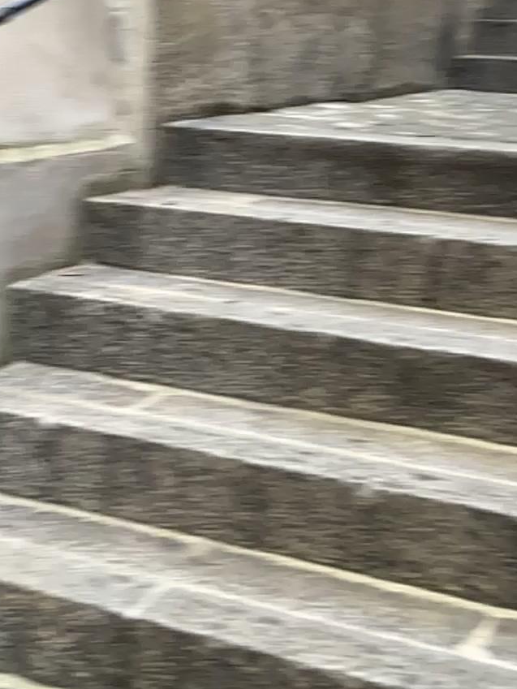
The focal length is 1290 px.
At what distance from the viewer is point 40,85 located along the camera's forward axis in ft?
9.53

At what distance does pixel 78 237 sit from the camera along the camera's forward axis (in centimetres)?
293

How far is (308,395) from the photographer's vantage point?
8.03ft

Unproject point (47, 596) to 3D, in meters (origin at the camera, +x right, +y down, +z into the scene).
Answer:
(-0.33, 0.39, 2.07)

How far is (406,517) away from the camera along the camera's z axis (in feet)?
6.98

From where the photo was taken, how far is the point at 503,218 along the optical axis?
9.03 ft

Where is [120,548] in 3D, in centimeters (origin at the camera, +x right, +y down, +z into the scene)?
(-23, 34, 223)

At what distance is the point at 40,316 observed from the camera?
268 cm

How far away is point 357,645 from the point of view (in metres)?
1.96

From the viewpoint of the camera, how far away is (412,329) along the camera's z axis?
250 centimetres

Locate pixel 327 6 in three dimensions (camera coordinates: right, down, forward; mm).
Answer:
(235, -1129, 4256)

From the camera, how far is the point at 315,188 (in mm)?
2956
